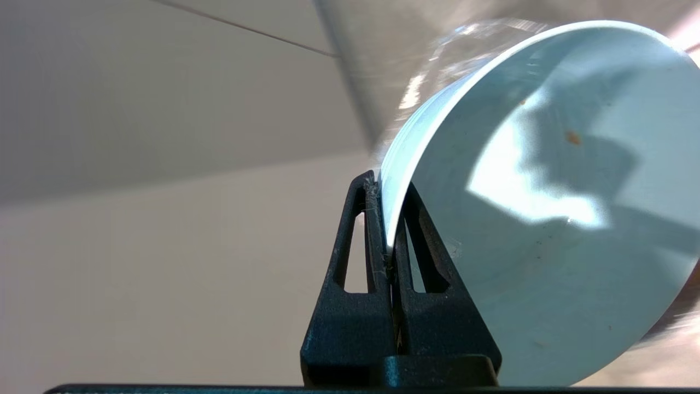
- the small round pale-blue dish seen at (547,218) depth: 20.6 centimeters
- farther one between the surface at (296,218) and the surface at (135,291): The surface at (296,218)
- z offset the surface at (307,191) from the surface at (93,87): 15.3 centimeters
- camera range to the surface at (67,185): 27.1 centimeters
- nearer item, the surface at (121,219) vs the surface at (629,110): The surface at (629,110)
